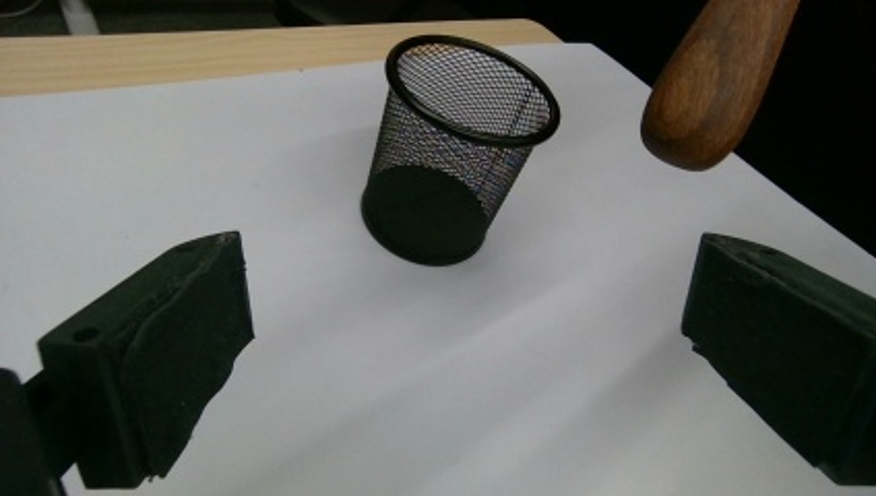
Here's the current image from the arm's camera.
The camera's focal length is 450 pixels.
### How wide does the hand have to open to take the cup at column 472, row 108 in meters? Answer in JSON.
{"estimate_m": 0.077}

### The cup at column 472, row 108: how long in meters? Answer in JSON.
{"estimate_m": 0.126}

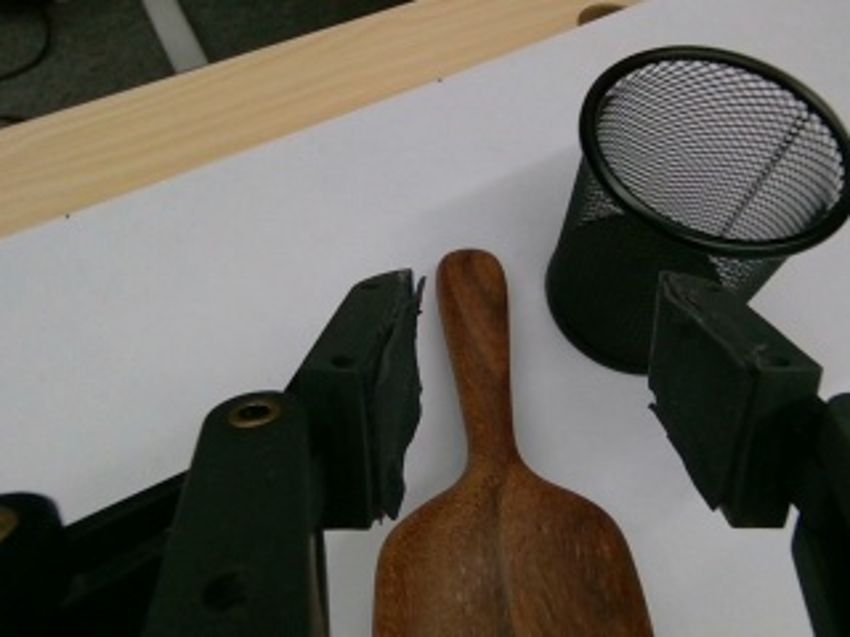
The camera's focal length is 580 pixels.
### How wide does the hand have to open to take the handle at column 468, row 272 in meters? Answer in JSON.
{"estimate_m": 0.022}

